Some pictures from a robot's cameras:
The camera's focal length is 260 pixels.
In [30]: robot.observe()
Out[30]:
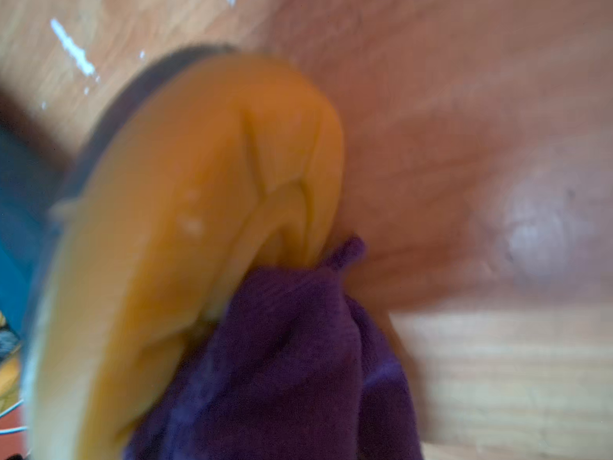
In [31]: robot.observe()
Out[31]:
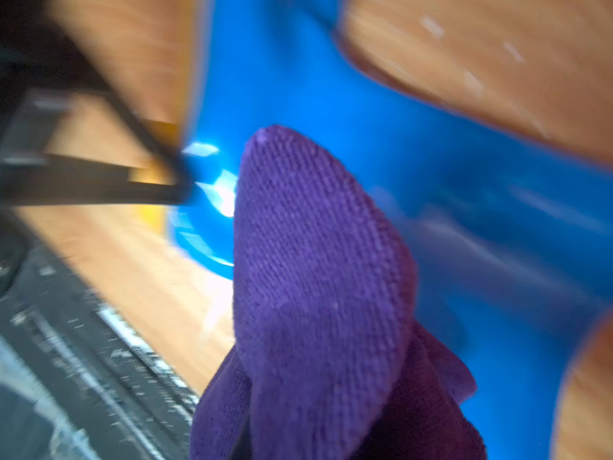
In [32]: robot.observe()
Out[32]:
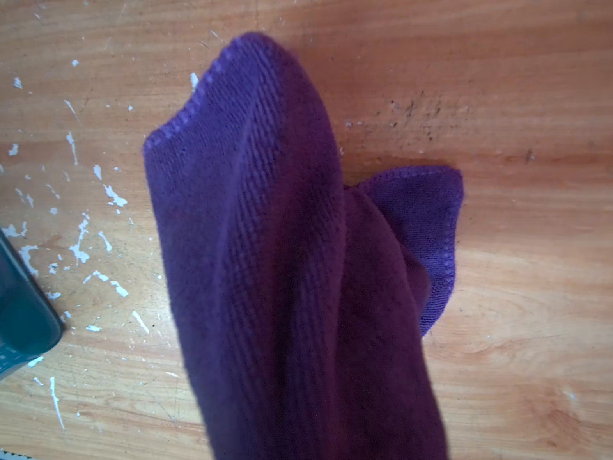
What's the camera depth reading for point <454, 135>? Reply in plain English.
Looks like 14.5 centimeters.
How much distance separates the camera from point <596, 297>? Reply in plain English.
The camera is 15.0 centimeters from point <596, 297>.
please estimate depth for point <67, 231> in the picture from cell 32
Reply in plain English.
I'd say 19.2 centimeters.
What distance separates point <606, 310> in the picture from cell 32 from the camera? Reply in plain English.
The camera is 15.0 centimeters from point <606, 310> in the picture from cell 32.
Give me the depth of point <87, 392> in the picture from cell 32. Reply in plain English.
It's roughly 22.0 centimeters from the lens.
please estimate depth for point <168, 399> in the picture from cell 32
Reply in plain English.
20.7 centimeters.
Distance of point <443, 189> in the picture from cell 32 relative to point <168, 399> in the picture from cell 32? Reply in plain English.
Best guess: 24.5 centimeters.
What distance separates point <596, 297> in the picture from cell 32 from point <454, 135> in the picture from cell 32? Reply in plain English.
Roughly 11.3 centimeters.
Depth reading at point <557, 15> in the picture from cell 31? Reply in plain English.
It's 16.2 centimeters away.
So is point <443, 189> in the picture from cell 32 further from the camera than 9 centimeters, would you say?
Yep.
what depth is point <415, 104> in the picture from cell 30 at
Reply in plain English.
I'd estimate 7.8 centimeters.
